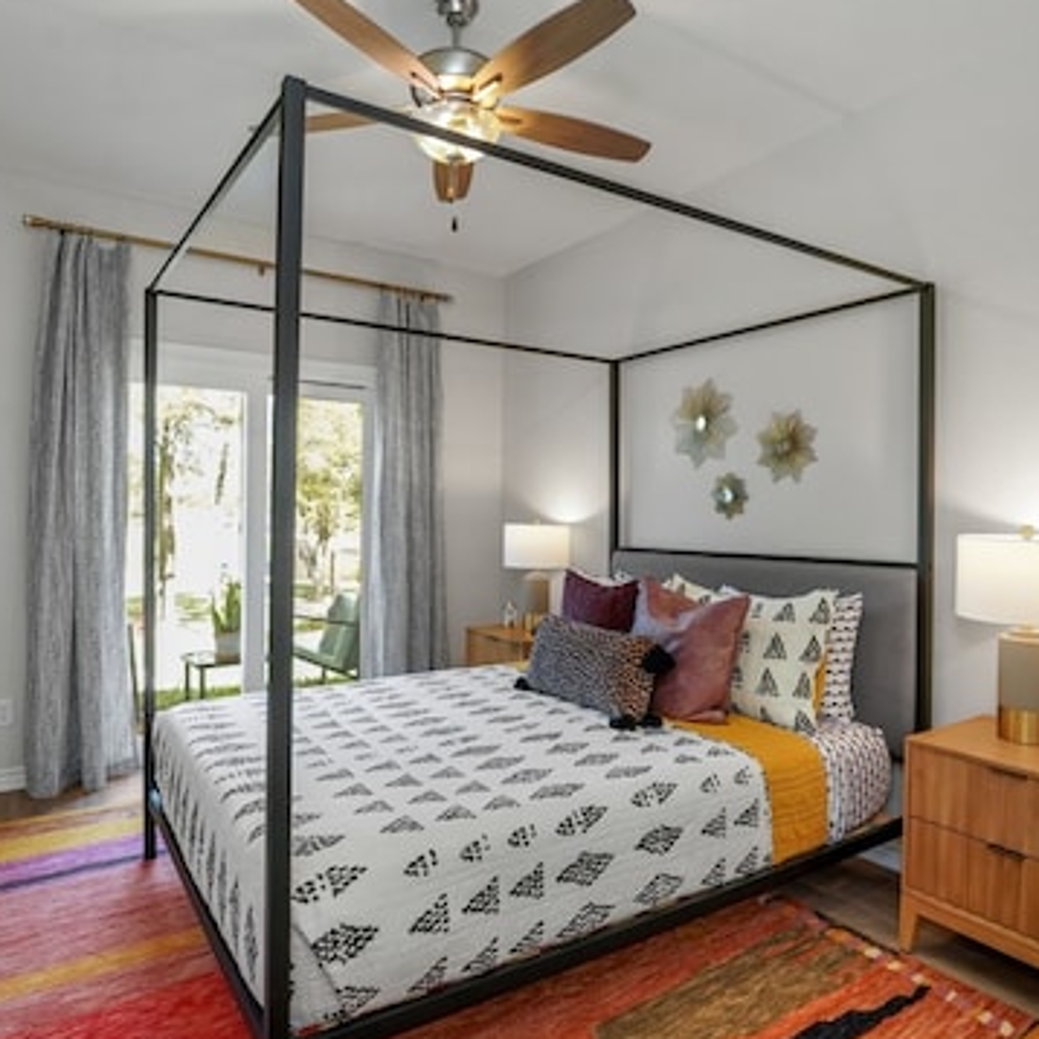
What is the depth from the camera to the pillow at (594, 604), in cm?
335.0
